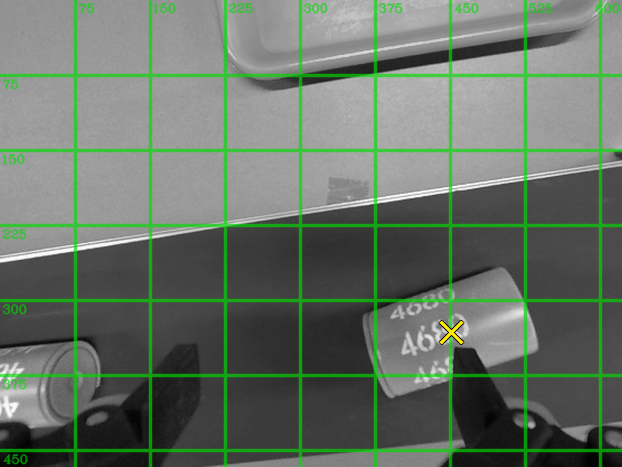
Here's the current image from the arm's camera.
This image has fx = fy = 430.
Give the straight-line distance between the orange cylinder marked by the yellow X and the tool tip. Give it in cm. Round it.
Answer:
8 centimeters.
